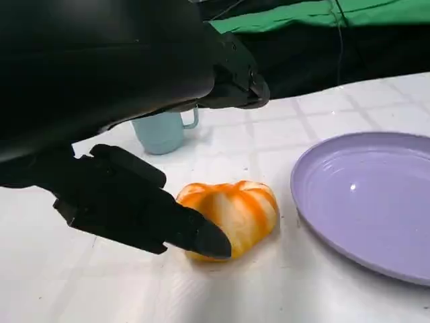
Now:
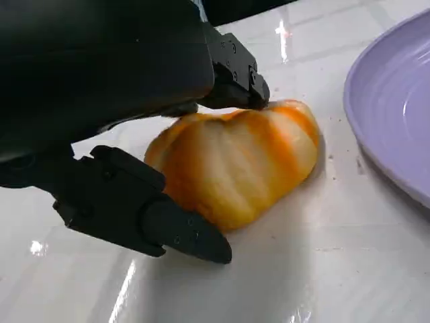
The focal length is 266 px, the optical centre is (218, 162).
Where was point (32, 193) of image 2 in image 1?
[44, 229]
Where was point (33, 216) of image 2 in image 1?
[53, 248]
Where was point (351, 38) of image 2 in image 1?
[291, 140]
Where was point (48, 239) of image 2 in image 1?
[76, 266]
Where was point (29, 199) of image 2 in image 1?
[43, 234]
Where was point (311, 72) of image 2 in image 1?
[268, 160]
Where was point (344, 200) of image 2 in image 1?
[289, 243]
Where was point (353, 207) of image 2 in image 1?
[294, 247]
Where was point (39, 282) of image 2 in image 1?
[77, 297]
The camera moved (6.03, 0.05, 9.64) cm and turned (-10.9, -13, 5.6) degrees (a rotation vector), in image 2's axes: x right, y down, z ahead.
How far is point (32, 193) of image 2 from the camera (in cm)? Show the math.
In image 1: (44, 229)
Lens distortion: small
Corrected for the turn = (44, 229) rotated by (10.9, 13, -5.6) degrees = (128, 184)
Parallax in x = 128 − 32 = 96 px
Pixels from centre = 128 − 218 = -90 px
Depth = (focal length × move right − pixels from centre × move ahead) / parallax = (266 × 6.03 − (-90) × 9.64) / 96 = (1603.98 − (-867.6)) / 96 = 2471.58 / 96 = 25.7 cm
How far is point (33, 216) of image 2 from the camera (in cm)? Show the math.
In image 1: (53, 248)
Lens distortion: small
Corrected for the turn = (53, 248) rotated by (10.9, 13, -5.6) degrees = (138, 200)
Parallax in x = 138 − 33 = 105 px
Pixels from centre = 138 − 218 = -80 px
Depth = (focal length × move right − pixels from centre × move ahead) / parallax = (266 × 6.03 − (-80) × 9.64) / 105 = (1603.98 − (-771.2)) / 105 = 2375.18 / 105 = 22.6 cm
